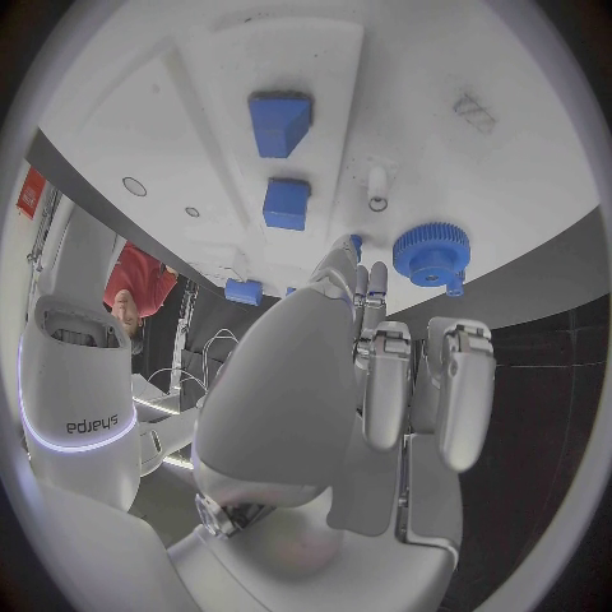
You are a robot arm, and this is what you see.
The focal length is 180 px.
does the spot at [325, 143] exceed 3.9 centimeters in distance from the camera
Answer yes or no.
yes
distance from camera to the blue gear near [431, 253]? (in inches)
4.0 inches
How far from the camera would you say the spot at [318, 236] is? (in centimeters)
13.1 centimeters
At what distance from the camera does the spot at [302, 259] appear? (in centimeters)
17.9 centimeters
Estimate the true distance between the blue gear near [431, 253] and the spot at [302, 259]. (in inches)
4.8 inches
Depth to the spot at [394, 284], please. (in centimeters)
19.2 centimeters
